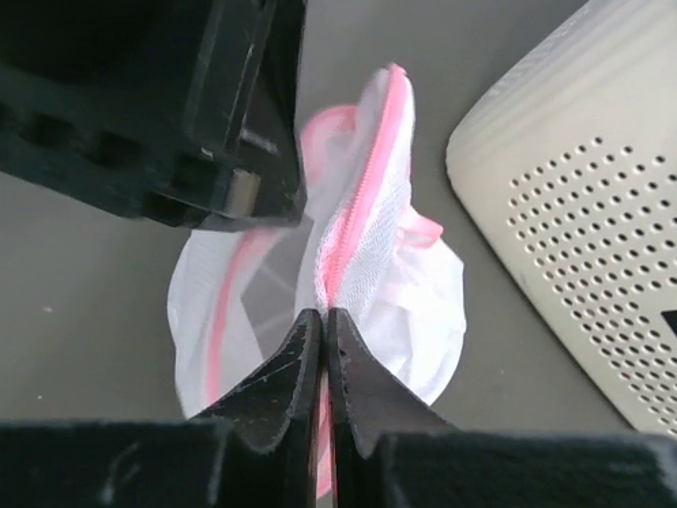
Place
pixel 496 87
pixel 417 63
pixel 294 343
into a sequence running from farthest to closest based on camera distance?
pixel 417 63
pixel 496 87
pixel 294 343

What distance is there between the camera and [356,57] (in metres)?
0.36

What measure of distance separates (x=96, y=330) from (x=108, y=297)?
0.02 m

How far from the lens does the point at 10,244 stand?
0.823ft

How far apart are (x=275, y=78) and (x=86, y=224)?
0.17m

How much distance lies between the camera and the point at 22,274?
25.0 centimetres

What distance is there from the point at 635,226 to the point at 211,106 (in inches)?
9.38

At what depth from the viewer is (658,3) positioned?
0.21m

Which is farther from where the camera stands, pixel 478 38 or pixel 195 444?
pixel 478 38

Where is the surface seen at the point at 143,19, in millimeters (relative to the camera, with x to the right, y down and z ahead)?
(-34, -41, 93)

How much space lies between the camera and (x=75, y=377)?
0.25m

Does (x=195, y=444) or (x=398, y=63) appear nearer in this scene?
(x=195, y=444)

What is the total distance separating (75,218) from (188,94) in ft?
0.66

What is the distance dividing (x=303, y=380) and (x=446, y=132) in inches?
12.52

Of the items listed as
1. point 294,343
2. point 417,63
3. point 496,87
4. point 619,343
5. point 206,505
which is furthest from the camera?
point 417,63

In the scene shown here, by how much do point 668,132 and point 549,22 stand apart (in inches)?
11.26

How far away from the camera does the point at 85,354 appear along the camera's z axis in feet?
0.83

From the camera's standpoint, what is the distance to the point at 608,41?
235 millimetres

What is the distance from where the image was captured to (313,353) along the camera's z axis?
0.11 m

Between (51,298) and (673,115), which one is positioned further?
(51,298)

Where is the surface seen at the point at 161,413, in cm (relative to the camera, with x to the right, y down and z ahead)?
(-8.6, 7.8, 26.0)

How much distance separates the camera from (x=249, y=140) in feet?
0.46

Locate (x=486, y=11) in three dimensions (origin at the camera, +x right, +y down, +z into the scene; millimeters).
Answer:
(121, -198, 431)
